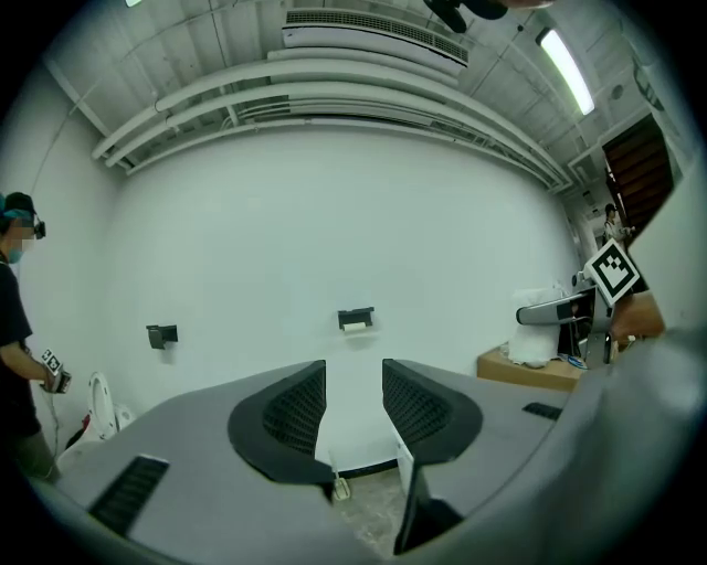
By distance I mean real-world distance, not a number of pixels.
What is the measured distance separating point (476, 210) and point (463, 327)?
1.01m

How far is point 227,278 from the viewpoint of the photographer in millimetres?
801

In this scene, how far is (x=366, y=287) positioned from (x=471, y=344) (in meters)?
0.86

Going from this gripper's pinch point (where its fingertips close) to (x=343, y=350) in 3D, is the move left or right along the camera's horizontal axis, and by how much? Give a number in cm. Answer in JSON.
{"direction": "left", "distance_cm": 7.1}

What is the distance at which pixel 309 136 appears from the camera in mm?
1039

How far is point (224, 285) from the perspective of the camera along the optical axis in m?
0.79

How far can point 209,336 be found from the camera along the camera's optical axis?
2.410 feet

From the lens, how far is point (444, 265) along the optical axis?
3.393 feet

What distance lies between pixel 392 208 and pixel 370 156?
0.49m

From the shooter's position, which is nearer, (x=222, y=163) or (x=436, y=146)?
(x=222, y=163)

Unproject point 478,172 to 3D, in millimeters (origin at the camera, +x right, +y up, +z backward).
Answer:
(1290, 1122, -1310)

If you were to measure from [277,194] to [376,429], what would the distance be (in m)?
1.57

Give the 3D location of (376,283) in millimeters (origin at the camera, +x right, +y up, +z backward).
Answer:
(120, -17, -933)

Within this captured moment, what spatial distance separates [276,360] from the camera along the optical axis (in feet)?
2.57

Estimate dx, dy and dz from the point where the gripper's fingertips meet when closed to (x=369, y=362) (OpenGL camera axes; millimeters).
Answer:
(73, -401, -746)

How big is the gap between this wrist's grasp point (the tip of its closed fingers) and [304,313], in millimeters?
794

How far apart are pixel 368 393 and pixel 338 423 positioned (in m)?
0.25

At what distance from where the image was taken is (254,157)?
3.082ft

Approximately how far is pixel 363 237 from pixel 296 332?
0.66 m

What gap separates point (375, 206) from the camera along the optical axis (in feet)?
3.33

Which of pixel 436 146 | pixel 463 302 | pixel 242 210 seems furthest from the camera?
pixel 436 146

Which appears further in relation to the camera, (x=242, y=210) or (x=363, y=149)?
(x=363, y=149)

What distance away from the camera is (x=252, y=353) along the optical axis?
0.77 m

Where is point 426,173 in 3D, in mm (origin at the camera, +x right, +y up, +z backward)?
(586, 868, -1156)

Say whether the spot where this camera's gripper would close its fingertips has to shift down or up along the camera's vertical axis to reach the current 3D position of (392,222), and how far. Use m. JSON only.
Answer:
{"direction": "up", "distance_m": 0.425}

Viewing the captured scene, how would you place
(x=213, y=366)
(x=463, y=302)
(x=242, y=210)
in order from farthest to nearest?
(x=463, y=302)
(x=242, y=210)
(x=213, y=366)

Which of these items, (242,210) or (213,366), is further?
(242,210)
